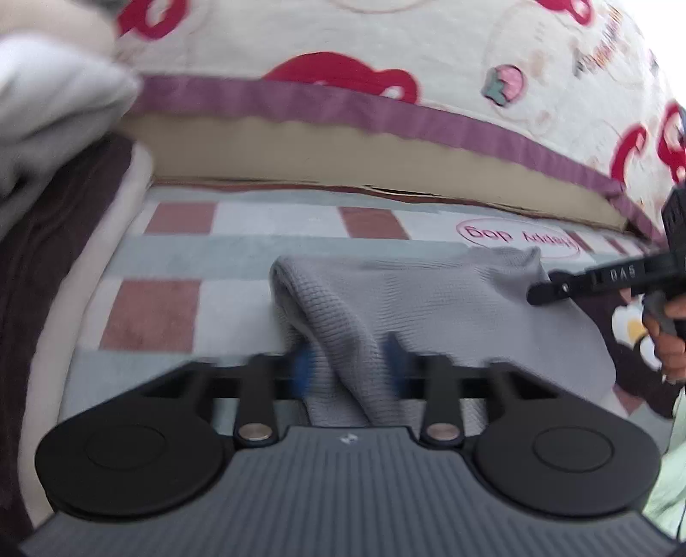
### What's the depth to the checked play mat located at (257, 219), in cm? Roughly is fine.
Around 32 centimetres.

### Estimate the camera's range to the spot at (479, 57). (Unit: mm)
Around 323 millimetres.

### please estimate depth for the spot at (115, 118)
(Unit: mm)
Around 210 millimetres.

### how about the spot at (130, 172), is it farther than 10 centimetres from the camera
Yes.

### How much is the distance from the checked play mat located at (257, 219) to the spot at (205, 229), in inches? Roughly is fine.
Around 2 inches.

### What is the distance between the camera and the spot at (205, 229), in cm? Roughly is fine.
Around 29 centimetres.

